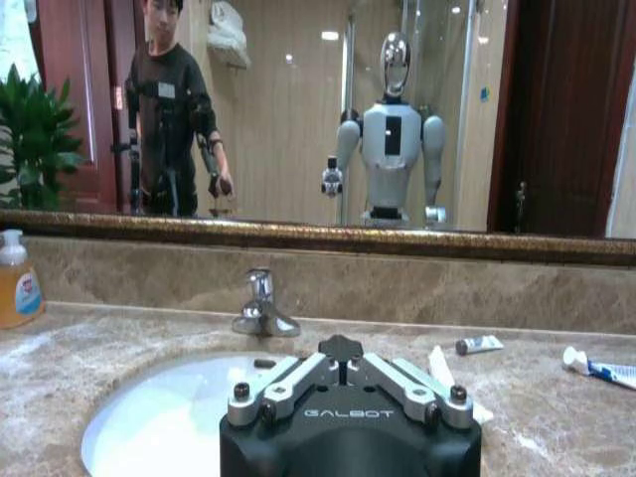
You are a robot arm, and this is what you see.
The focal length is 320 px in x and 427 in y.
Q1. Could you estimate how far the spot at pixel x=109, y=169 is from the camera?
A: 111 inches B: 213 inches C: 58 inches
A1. C

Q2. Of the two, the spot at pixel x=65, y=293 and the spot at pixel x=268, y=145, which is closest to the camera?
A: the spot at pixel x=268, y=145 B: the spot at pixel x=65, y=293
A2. B

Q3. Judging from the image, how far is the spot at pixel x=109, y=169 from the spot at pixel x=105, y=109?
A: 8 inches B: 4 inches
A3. A

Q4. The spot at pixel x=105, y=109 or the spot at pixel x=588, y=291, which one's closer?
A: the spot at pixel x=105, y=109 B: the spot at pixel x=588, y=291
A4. B

